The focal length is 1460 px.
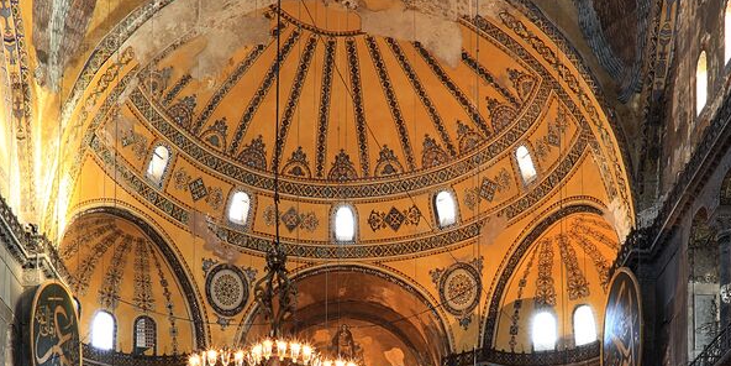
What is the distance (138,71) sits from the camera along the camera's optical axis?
2891 cm

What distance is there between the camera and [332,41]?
3287cm

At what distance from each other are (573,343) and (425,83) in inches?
271

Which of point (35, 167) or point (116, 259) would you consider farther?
point (116, 259)

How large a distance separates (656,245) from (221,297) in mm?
11863

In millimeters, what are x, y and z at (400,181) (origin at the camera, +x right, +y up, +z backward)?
(838, 40, -34927)

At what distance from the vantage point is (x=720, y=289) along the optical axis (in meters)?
22.0

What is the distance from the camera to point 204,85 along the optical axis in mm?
32063

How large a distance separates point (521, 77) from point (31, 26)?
10661 mm

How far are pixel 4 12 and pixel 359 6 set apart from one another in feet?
27.8

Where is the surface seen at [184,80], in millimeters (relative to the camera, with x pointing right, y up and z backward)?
(-3895, 2188, -31497)

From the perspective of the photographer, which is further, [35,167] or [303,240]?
[303,240]

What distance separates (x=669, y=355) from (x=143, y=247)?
43.9ft

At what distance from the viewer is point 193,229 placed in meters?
33.5

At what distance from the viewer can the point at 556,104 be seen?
3079 centimetres

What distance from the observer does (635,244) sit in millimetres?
26407

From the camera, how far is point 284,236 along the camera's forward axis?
115 feet

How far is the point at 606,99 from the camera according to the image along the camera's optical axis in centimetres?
2687

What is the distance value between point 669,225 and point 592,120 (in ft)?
11.5

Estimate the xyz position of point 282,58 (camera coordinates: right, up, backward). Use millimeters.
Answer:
(-1864, 2766, -32745)

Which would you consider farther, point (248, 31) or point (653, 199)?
point (248, 31)
